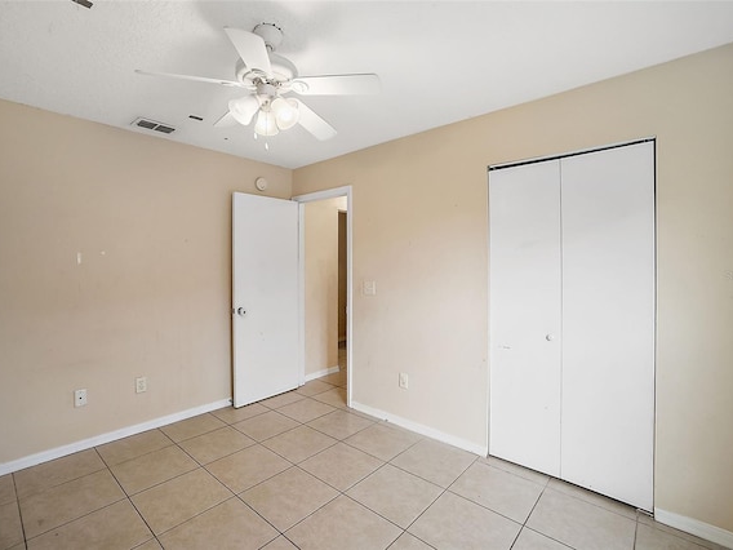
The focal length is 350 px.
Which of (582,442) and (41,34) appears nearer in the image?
(41,34)

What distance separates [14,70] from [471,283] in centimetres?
297

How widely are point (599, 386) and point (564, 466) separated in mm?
559

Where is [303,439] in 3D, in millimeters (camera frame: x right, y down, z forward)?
(-485, 1265, 2695)

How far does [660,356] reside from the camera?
1891mm

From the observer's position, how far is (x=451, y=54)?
1.79 meters

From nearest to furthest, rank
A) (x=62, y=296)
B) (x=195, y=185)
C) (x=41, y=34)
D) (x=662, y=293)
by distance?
(x=41, y=34)
(x=662, y=293)
(x=62, y=296)
(x=195, y=185)

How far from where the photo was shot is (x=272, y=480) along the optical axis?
2.17 m

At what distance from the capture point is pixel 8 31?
1546mm

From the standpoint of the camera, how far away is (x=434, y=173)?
272cm

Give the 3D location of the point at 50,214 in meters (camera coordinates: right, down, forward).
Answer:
(-2.16, -0.41, 2.34)

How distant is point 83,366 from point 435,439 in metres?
2.66

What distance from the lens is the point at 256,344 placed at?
3.38 meters

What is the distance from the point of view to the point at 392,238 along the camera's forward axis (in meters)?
2.98

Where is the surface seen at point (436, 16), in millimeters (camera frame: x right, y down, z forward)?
(299, -1107, 1515)

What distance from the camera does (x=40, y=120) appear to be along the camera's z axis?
2.30 meters

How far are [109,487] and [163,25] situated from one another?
2.52 meters

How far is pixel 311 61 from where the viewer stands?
1793 millimetres

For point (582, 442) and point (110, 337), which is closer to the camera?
point (582, 442)

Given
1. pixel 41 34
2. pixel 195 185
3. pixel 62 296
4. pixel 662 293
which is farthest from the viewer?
pixel 195 185

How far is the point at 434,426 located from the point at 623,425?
48.3 inches

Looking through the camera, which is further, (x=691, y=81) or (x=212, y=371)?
(x=212, y=371)

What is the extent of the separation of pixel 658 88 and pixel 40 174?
3.75 m
